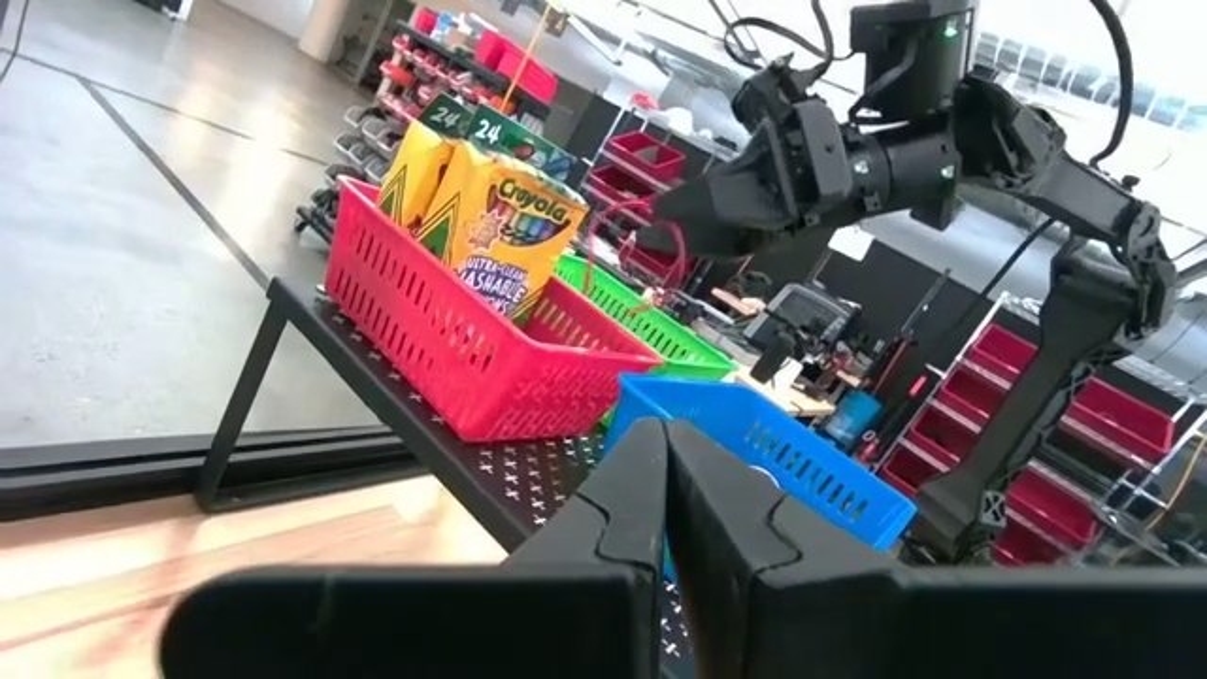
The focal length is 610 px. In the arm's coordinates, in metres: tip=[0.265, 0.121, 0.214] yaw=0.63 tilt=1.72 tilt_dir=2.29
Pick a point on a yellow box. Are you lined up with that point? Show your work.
Yellow box: at (504, 215)
Going straight down, the gripper lands: below the image
Offset right in the image ≈ -0.077 m
Offset up in the image ≈ 0.190 m
Image right, in the arm's axes = (cos(yaw), sin(yaw)) = (cos(0.63), sin(0.63)) = (0.808, 0.589)
Image up, in the arm's axes = (-sin(yaw), cos(yaw)) = (-0.589, 0.808)
Move = offset right × image right + offset up × image up = -0.077 × (0.808, 0.589) + 0.190 × (-0.589, 0.808) = (-0.174, 0.108) m
Target = tip + move = (0.265, 0.121) + (-0.174, 0.108) = (0.091, 0.229) m
Distance to move = √((-0.174)² + 0.108²) = 0.205 m
Lined up (within 0.02 m)? 0.205 ≥ 0.02, so no
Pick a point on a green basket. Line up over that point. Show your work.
Green basket: at (681, 342)
Going straight down, the gripper lands: below the image
Offset right in the image ≈ 0.051 m
Offset up in the image ≈ 0.321 m
Image right, in the arm's axes = (cos(yaw), sin(yaw)) = (cos(0.63), sin(0.63)) = (0.808, 0.589)
Image up, in the arm's axes = (-sin(yaw), cos(yaw)) = (-0.589, 0.808)
Move = offset right × image right + offset up × image up = 0.051 × (0.808, 0.589) + 0.321 × (-0.589, 0.808) = (-0.148, 0.289) m
Target = tip + move = (0.265, 0.121) + (-0.148, 0.289) = (0.117, 0.410) m
Distance to move = √((-0.148)² + 0.289²) = 0.325 m
Already lined up (within 0.02 m)? 0.325 ≥ 0.02, so no
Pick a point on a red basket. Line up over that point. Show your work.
Red basket: at (513, 383)
Going straight down, the gripper lands: below the image
Offset right in the image ≈ -0.032 m
Offset up in the image ≈ 0.122 m
Image right, in the arm's axes = (cos(yaw), sin(yaw)) = (cos(0.63), sin(0.63)) = (0.808, 0.589)
Image up, in the arm's axes = (-sin(yaw), cos(yaw)) = (-0.589, 0.808)
Move = offset right × image right + offset up × image up = -0.032 × (0.808, 0.589) + 0.122 × (-0.589, 0.808) = (-0.098, 0.080) m
Target = tip + move = (0.265, 0.121) + (-0.098, 0.080) = (0.167, 0.201) m
Distance to move = √((-0.098)² + 0.080²) = 0.127 m
Already lined up (within 0.02 m)? 0.127 ≥ 0.02, so no
